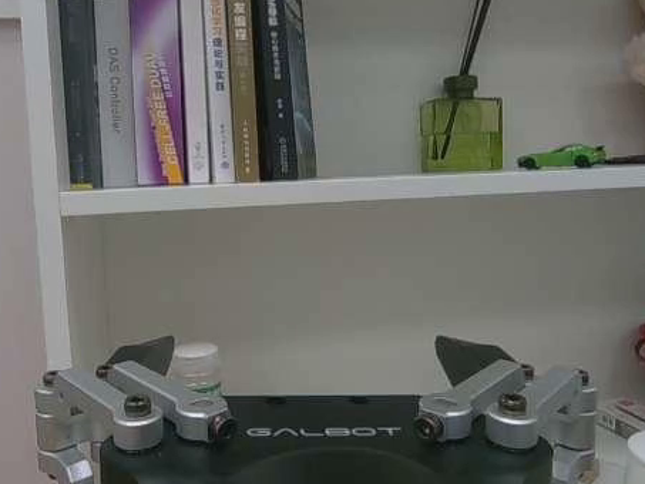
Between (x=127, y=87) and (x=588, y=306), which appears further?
(x=588, y=306)

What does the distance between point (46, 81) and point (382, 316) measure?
19.62 inches

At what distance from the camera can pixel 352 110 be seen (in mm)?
696

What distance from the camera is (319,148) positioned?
691mm

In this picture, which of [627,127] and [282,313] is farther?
[627,127]

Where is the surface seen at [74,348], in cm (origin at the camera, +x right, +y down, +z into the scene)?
(-19.6, 8.4, 43.1)

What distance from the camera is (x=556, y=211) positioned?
79.0 centimetres

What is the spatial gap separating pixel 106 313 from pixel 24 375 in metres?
0.124

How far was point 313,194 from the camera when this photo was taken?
17.78 inches

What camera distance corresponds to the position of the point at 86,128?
45.8 centimetres

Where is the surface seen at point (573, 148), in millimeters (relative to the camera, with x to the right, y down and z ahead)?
(241, -91, 557)

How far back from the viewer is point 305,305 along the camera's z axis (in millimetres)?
713

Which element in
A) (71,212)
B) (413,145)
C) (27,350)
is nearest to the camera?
(71,212)

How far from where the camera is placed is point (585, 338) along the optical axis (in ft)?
2.717

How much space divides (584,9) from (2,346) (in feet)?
2.817

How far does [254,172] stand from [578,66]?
533 millimetres

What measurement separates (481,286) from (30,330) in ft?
1.886

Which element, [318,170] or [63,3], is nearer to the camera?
[63,3]

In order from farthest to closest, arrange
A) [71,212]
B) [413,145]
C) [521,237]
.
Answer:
[521,237]
[413,145]
[71,212]

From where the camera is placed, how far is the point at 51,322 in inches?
15.94

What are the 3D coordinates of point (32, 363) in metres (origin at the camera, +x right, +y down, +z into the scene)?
(-0.341, 0.143, 0.635)

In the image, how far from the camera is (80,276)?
48.0 cm

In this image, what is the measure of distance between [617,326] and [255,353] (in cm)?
52.3
